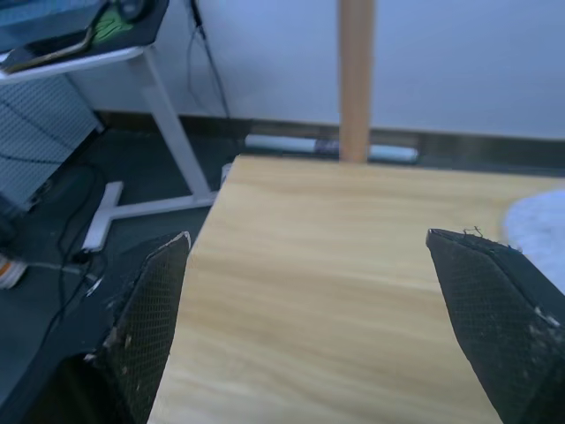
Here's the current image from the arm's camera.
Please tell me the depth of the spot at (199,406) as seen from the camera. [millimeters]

The spot at (199,406) lies at roughly 201mm from the camera.

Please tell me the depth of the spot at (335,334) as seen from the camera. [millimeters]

The spot at (335,334) lies at roughly 209mm from the camera.

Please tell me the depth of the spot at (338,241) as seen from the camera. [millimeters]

The spot at (338,241) lies at roughly 248mm from the camera.

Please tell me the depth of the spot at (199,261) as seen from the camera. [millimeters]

The spot at (199,261) lies at roughly 266mm from the camera.

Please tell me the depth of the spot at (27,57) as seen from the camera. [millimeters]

The spot at (27,57) lies at roughly 635mm from the camera.

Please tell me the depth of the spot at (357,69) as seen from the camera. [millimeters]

The spot at (357,69) lies at roughly 230mm from the camera.

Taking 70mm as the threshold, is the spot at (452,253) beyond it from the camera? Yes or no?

Yes.

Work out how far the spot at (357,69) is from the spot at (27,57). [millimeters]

The actual distance between the spot at (357,69) and the spot at (27,57) is close to 684mm.

